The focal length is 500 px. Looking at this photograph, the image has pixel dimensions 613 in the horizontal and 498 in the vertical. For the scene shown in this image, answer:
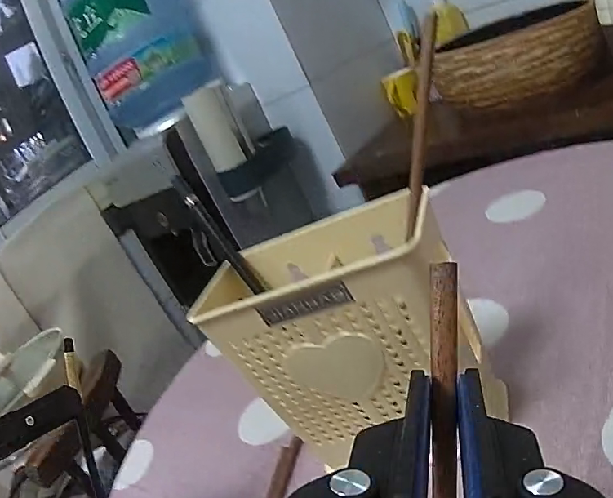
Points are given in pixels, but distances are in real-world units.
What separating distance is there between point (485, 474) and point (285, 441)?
1.119ft

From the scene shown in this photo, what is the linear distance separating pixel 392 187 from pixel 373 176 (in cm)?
5.0

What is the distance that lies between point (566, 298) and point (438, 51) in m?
0.783

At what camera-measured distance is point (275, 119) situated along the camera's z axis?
1139mm

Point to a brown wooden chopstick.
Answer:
[444,327]

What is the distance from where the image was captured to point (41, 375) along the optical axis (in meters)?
0.668

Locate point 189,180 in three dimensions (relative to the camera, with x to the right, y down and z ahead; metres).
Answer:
(-0.238, -0.134, 0.988)

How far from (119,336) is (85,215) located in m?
0.299

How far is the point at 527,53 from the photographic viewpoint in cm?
71.5

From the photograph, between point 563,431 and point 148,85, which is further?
point 148,85

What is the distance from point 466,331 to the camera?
270 mm

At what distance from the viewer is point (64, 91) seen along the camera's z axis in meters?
1.156

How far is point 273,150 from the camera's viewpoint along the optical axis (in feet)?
3.377

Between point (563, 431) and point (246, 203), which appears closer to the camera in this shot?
point (563, 431)

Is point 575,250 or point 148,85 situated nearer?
point 575,250

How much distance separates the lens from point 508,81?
76.0 centimetres

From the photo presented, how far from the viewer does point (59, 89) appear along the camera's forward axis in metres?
1.148

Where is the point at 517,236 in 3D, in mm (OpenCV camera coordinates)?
(210, -13, 472)
